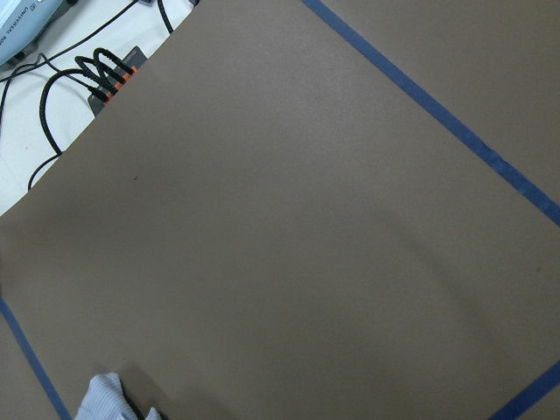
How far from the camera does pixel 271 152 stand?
0.330m

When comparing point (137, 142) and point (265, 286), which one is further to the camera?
point (137, 142)

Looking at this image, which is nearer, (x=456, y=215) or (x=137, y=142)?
(x=456, y=215)

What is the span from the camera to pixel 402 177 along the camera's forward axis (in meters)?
0.296

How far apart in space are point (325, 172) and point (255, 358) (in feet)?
0.500

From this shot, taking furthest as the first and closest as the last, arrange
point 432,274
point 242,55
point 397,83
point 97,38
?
point 97,38 > point 242,55 > point 397,83 > point 432,274

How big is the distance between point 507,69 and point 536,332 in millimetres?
180

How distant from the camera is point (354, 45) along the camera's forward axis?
321 millimetres

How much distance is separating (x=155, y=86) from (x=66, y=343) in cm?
24.7

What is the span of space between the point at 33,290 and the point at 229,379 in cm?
21.3

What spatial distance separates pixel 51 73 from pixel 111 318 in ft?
1.261

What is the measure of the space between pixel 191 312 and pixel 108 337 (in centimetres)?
8.4

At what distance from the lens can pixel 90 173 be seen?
38.1 centimetres

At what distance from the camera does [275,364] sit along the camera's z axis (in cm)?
30.4

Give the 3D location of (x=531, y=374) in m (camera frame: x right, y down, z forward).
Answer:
(0.159, 0.106, 0.256)

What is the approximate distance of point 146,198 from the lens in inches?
14.14

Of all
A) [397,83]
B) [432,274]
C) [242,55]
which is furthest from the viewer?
[242,55]

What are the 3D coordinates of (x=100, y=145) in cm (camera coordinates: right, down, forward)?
(-17.1, -5.9, 38.1)

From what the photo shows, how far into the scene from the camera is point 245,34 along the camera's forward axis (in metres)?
0.351

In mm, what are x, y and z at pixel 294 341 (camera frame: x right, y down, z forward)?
(10, 99, 302)

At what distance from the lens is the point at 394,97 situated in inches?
12.05

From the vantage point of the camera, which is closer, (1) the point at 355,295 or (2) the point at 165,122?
(1) the point at 355,295

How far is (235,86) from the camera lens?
0.348 m
